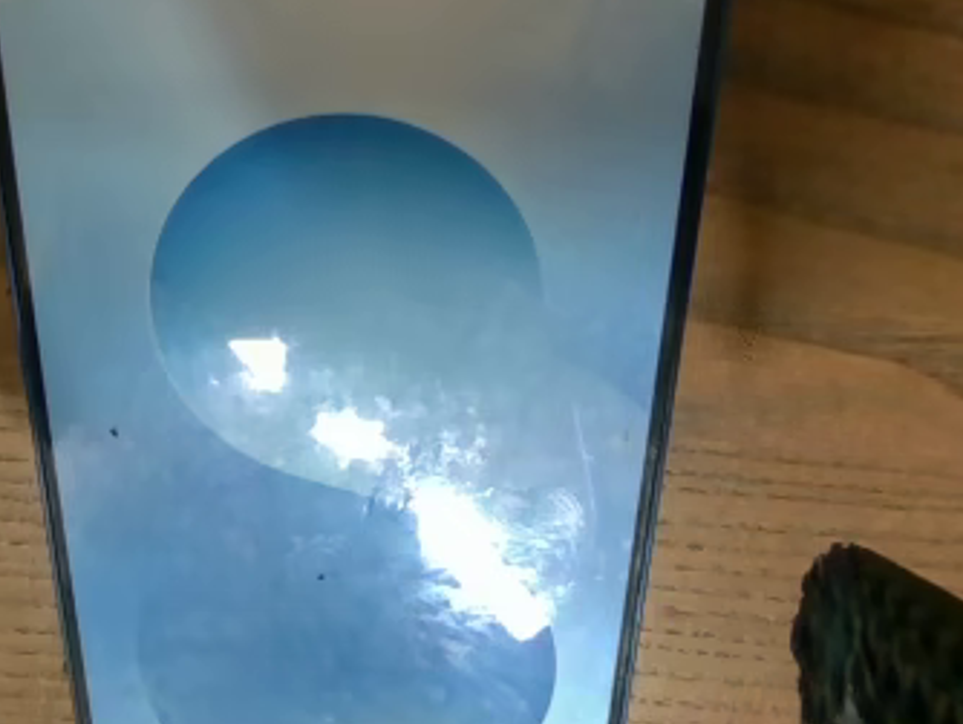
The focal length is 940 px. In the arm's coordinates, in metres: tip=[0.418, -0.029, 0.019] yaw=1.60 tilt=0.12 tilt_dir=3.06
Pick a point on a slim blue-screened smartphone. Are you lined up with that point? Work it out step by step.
Slim blue-screened smartphone: at (347, 330)
Spot straight below the gripper: (350, 493)
Offset right in the picture ≈ 0.000 m
Offset up in the picture ≈ 0.022 m
Picture right, in the arm's axes = (cos(yaw), sin(yaw)) = (cos(1.60), sin(1.60)) = (-0.029, 1.000)
Picture up, in the arm's axes = (-sin(yaw), cos(yaw)) = (-1.000, -0.029)
Move = offset right × picture right + offset up × picture up = 0.000 × (-0.029, 1.000) + 0.022 × (-1.000, -0.029) = (-0.022, -0.001) m
Target = tip + move = (0.418, -0.029) + (-0.022, -0.001) = (0.396, -0.030) m
Distance to move = √((-0.022)² + (-0.001)²) = 0.022 m
Lined up (within 0.02 m)? 0.022 ≥ 0.02, so no
